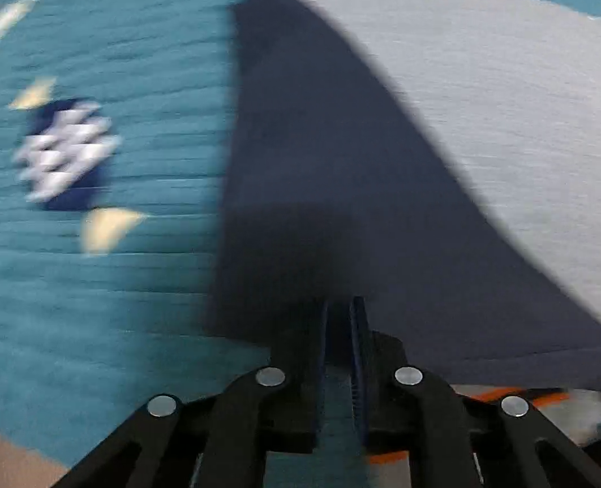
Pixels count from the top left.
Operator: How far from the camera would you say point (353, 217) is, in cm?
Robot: 14.5 centimeters
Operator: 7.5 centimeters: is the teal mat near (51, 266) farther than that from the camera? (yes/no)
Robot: yes
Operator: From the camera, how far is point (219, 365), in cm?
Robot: 14.3 centimeters
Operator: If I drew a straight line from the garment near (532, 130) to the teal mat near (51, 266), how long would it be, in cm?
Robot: 28.3 centimeters
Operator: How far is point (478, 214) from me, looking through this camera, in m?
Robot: 0.143 meters
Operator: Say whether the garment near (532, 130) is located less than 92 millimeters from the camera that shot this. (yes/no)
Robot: no
